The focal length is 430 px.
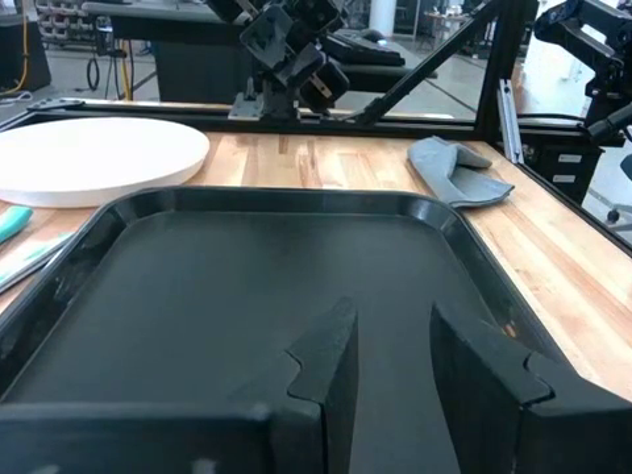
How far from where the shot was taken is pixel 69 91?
3.745m

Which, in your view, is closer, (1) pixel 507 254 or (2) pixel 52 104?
(1) pixel 507 254

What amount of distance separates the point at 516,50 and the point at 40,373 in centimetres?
76.1

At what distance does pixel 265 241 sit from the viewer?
0.420 meters

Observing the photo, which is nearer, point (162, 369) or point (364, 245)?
point (162, 369)

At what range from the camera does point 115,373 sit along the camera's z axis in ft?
0.873

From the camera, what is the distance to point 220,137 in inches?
27.26

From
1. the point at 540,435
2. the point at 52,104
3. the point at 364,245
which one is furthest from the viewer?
the point at 52,104

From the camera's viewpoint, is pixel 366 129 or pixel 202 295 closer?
pixel 202 295

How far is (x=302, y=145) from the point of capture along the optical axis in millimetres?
684

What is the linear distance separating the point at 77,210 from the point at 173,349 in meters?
0.260

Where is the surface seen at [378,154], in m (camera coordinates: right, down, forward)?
(0.100, -0.130, 0.669)

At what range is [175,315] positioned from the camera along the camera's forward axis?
31.2 centimetres

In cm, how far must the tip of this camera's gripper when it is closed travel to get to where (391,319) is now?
20.8

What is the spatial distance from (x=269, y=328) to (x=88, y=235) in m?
0.195

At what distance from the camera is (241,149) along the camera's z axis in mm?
651

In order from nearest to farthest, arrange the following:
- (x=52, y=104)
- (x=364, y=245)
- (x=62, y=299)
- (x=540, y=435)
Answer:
(x=540, y=435) < (x=62, y=299) < (x=364, y=245) < (x=52, y=104)

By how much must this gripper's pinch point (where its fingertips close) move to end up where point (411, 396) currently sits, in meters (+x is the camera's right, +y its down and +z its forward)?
(0.037, 0.076, 0.143)

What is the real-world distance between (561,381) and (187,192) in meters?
0.455

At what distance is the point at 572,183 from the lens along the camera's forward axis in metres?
0.785

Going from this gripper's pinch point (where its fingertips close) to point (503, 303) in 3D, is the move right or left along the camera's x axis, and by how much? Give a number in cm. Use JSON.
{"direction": "right", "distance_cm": 12.3}

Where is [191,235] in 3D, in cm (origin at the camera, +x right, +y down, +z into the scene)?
(-11.9, -0.2, 42.4)

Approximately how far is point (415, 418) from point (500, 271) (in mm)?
155

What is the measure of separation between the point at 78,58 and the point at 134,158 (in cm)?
510.4

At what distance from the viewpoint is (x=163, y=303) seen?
1.069 feet

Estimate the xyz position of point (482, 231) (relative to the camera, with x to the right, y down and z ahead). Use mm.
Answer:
(189, -7, 469)

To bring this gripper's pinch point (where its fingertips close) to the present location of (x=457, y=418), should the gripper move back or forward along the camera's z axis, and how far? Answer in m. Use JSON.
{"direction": "back", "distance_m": 0.026}
